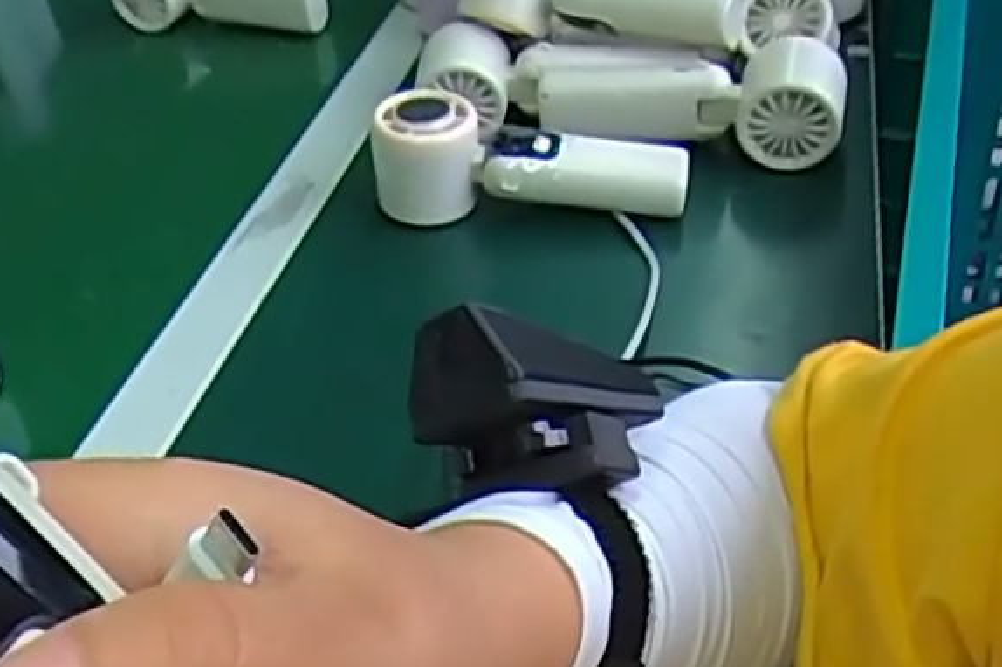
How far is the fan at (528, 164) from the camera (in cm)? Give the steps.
Edges: (373, 156), (689, 156)
Actual size ≈ 16.8 cm
Size in the image = 689 - 373 = 316 px
Focal length ≈ 1130 px
Depth = focal length * actual size / size in the image = 1130 * 16.8 / 316 = 60.1 cm
